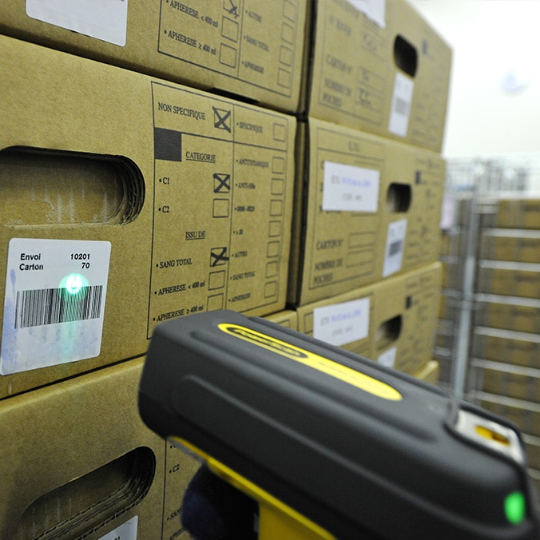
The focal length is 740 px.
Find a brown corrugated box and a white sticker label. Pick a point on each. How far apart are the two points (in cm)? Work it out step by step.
Brown corrugated box: pixel (360, 211), depth ≈ 85.7 cm
White sticker label: pixel (401, 105), depth ≈ 93.7 cm
Difference in the image plane ≈ 15.3 cm
Depth difference = 93.7 - 85.7 = 8.0 cm
Distance = √(difference in the image plane² + depth difference²) = √(15.3² + 8.0²) = 17.3 cm
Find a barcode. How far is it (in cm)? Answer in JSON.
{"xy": [57, 306], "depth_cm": 56.4}
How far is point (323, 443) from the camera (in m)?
0.47
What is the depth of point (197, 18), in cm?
62.5
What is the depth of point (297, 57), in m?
0.74
